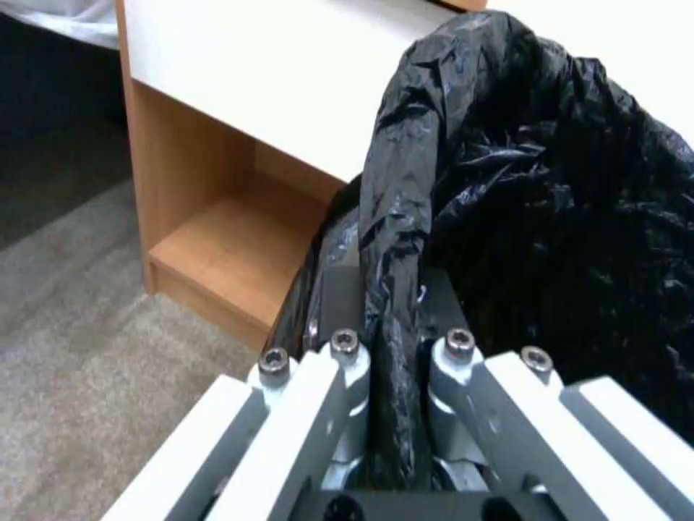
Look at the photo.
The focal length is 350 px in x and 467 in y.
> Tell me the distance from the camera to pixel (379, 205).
10.7 centimeters
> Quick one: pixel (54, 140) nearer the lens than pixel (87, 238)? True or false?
false
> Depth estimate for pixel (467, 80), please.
12.5 centimeters
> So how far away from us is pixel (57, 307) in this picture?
53.4 centimeters
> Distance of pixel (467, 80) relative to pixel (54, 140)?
98.0 centimeters
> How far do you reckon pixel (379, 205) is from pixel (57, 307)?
62.1 centimeters
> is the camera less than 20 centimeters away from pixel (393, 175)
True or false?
true
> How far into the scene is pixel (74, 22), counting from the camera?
41.9 centimeters
